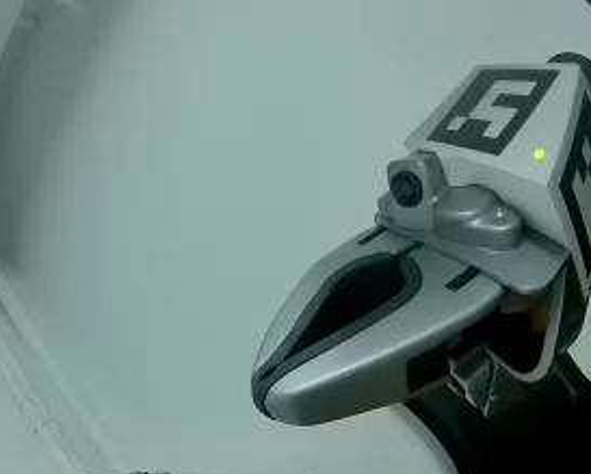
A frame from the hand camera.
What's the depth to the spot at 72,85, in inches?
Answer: 59.4 inches
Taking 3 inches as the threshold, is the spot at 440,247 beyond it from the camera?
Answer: yes
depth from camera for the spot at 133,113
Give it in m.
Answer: 1.417 metres
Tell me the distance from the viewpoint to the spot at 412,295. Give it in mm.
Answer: 148 millimetres
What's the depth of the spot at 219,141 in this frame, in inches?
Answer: 52.3 inches
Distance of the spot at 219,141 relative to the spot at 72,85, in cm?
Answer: 101.9 centimetres
